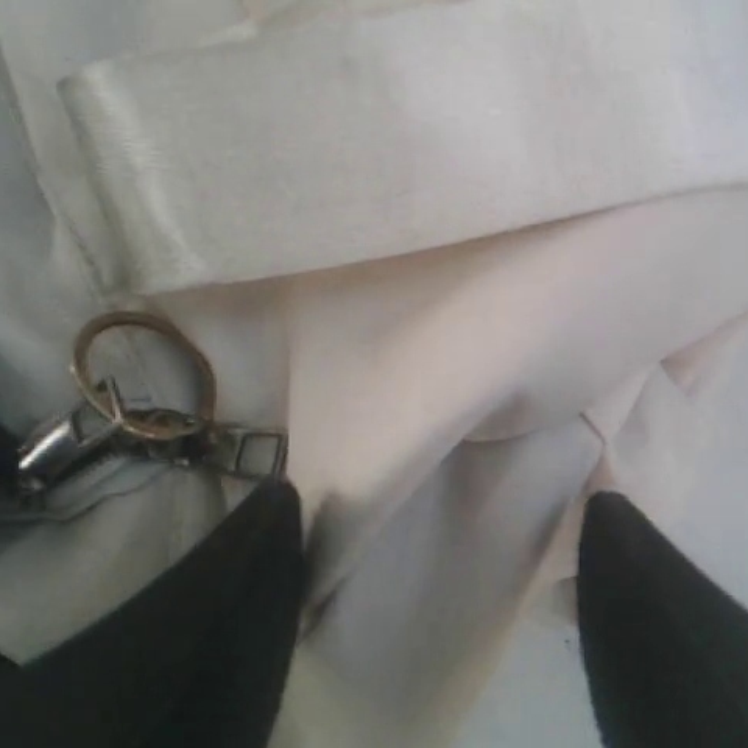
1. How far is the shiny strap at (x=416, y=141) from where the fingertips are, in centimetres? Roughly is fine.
6 centimetres.
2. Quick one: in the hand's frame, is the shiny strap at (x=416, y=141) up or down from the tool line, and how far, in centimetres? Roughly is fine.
Up: 6 centimetres.
